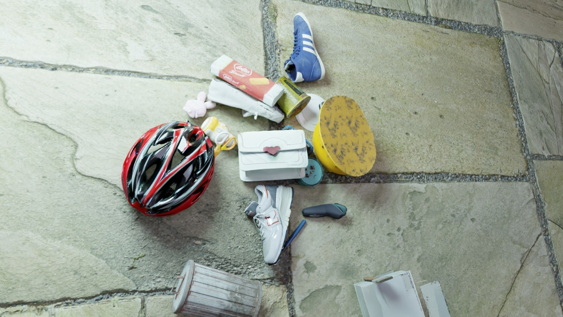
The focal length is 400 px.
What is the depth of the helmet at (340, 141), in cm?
127.0
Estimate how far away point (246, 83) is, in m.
1.198
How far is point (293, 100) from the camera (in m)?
1.223
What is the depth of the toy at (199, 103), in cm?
117.9
